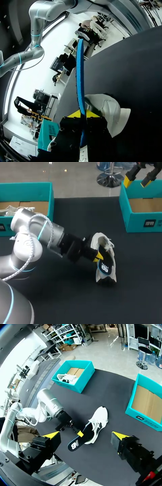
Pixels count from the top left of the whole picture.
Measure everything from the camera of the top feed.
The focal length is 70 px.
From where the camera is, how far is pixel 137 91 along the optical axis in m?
0.149

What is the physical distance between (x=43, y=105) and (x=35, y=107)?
1.521ft

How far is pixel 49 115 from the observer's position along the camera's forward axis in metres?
2.639

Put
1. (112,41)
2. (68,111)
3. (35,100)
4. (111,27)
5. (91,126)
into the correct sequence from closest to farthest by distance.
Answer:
1. (91,126)
2. (68,111)
3. (112,41)
4. (35,100)
5. (111,27)

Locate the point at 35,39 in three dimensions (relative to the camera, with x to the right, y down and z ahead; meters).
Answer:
(-0.350, -0.314, 0.391)

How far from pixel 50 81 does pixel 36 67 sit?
910 mm

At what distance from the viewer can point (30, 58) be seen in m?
0.462

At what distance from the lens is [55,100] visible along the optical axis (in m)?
2.839

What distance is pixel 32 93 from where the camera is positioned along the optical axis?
245.1 centimetres

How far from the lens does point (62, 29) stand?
3.194 metres

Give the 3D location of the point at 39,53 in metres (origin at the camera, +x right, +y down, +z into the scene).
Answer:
(-0.358, -0.238, 0.509)

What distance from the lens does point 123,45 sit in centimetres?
28.0

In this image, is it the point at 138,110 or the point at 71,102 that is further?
the point at 71,102

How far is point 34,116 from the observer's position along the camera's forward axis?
1.937 meters

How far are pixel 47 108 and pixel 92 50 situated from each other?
313.1 centimetres

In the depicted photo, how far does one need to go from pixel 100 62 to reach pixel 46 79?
112.00 inches

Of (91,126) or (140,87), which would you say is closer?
(91,126)
